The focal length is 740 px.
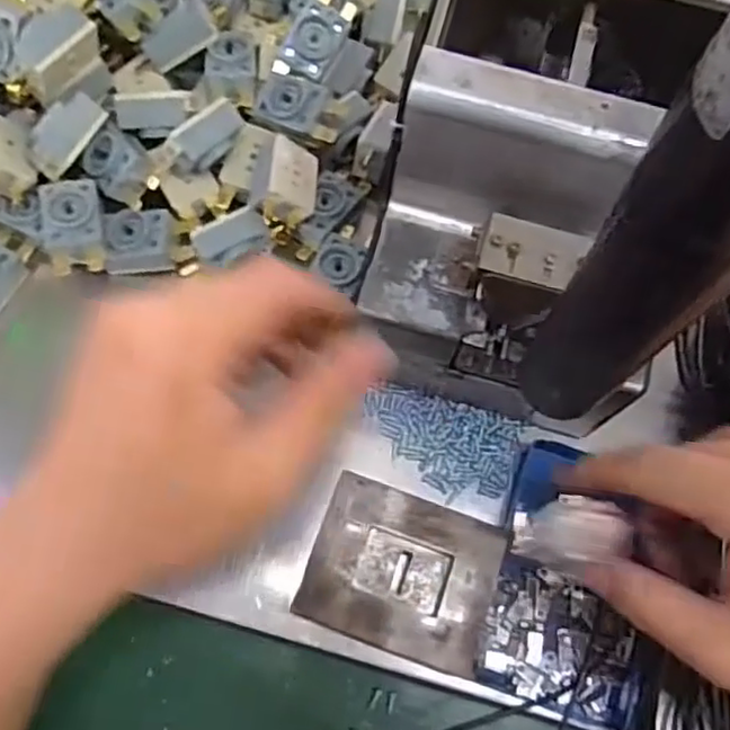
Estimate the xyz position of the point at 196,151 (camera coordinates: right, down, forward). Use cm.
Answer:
(-8.2, -10.5, 36.0)

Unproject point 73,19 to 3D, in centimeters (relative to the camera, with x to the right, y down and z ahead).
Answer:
(-14.2, -16.8, 35.9)

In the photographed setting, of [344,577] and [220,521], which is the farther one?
[344,577]

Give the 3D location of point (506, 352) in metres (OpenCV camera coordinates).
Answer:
(0.059, -0.005, 0.305)

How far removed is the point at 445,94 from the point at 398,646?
218 millimetres

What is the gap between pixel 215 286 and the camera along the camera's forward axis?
22.6cm

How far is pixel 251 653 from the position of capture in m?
0.344

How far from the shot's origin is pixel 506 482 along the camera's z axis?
0.356 meters

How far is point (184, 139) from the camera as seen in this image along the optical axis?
1.170ft

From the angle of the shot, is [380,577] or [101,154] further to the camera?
[101,154]

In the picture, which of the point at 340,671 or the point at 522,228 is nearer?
the point at 522,228

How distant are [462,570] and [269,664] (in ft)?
0.340

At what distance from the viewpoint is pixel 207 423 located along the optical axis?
0.226 metres

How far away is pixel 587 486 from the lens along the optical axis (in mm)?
277

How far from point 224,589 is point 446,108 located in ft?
0.747

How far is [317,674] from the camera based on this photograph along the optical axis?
343 millimetres

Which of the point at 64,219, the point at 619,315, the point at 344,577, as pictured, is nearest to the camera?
the point at 619,315

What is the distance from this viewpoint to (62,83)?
0.366 metres

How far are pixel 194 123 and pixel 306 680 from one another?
0.889 feet

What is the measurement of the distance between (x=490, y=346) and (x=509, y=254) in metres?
0.040

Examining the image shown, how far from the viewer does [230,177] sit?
0.385 metres

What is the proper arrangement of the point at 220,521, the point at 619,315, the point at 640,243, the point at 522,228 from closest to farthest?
the point at 640,243 < the point at 619,315 < the point at 220,521 < the point at 522,228

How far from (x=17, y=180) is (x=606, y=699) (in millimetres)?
367
